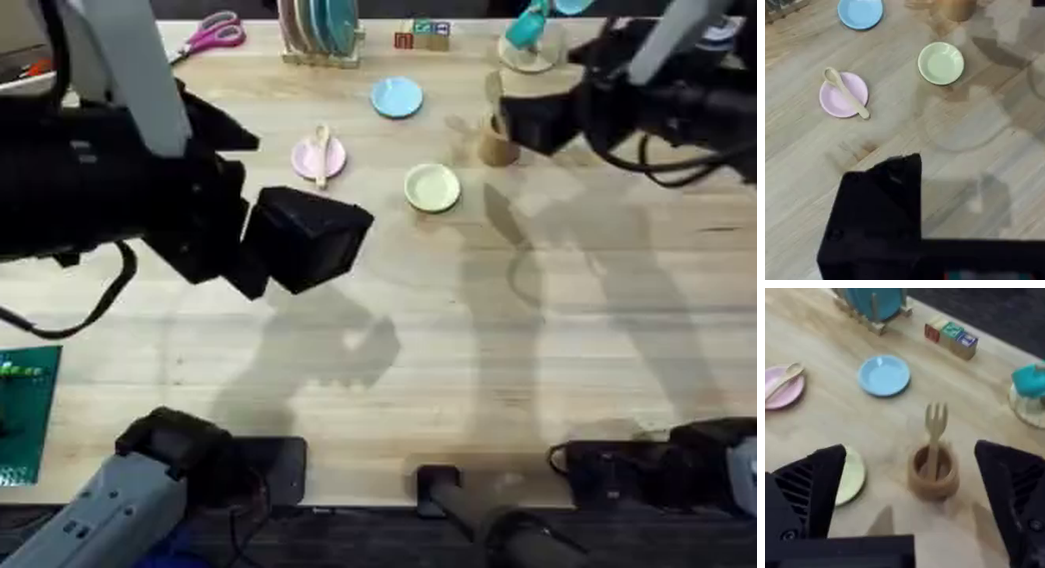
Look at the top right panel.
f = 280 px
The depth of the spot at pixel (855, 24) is 0.51 m.
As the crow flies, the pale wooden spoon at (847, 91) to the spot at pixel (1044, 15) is 0.39 m.
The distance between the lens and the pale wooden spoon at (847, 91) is 0.48 m.
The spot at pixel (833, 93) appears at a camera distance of 0.48 m.
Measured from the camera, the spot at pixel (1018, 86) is 0.49 m away.
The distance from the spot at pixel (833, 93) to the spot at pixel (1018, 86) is 0.32 m.
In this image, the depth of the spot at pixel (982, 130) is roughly 0.47 m.
